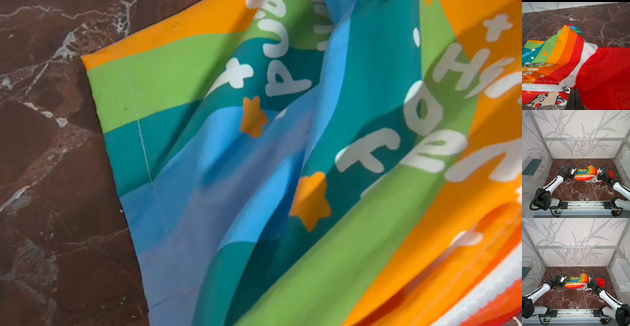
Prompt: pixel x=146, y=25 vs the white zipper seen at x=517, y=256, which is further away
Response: pixel x=146, y=25

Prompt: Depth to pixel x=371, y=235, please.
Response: 12.9 centimeters

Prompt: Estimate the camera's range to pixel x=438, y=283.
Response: 12.3 centimeters

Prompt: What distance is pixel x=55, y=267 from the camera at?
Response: 20.3 centimeters

